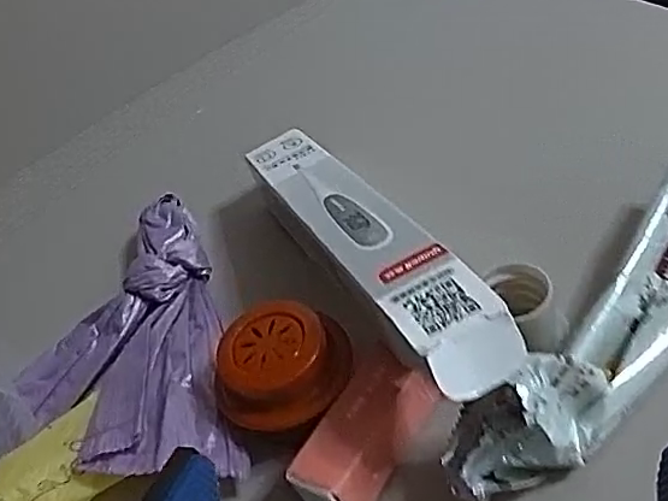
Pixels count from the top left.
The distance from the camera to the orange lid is 21.3 centimetres.
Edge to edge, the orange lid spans 4.2 centimetres.
